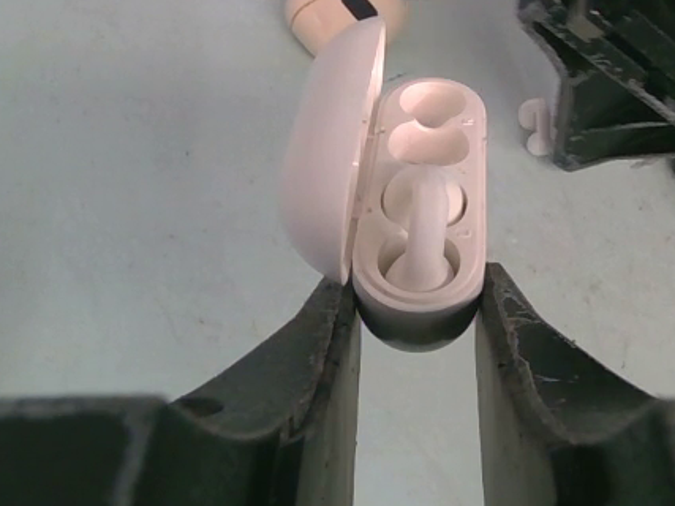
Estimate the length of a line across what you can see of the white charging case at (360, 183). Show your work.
Physical size ≈ 3.9 cm
Edges: (282, 183), (484, 183)
Size in the image = 484 - 282 = 202 px
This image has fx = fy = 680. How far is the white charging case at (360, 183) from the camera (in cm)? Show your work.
Depth = focal length * physical size / size in the image = 680 * 3.9 / 202 = 13.1 cm
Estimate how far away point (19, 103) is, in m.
0.272
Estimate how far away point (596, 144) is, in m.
0.293
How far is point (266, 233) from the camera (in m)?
0.278
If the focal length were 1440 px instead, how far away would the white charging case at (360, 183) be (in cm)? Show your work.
Depth = focal length * physical size / size in the image = 1440 * 3.9 / 202 = 27.8 cm
